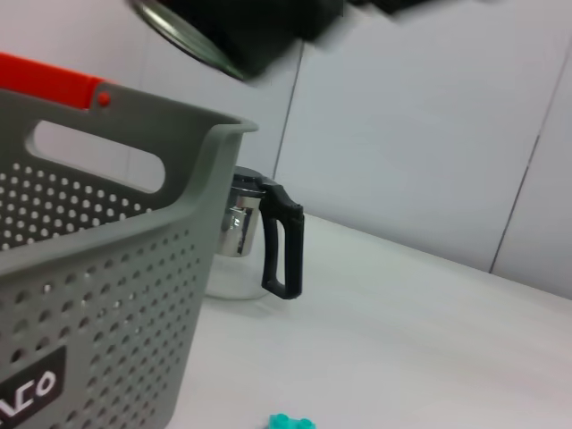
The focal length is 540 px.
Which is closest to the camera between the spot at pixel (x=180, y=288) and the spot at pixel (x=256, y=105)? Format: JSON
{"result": "spot at pixel (x=180, y=288)"}

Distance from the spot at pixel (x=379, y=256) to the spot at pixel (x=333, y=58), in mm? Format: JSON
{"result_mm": 324}

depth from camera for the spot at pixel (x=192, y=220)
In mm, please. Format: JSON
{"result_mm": 263}

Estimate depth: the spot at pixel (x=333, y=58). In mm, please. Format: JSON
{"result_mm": 862}

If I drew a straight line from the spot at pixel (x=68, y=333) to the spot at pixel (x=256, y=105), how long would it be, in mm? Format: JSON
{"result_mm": 705}

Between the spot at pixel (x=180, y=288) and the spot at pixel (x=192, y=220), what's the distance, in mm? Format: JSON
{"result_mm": 38}

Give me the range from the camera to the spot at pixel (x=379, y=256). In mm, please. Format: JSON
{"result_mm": 781}

